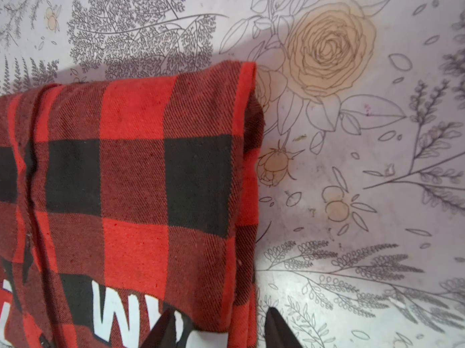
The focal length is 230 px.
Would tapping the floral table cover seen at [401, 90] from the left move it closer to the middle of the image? No
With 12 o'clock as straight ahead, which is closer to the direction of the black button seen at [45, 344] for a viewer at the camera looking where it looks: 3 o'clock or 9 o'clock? 9 o'clock
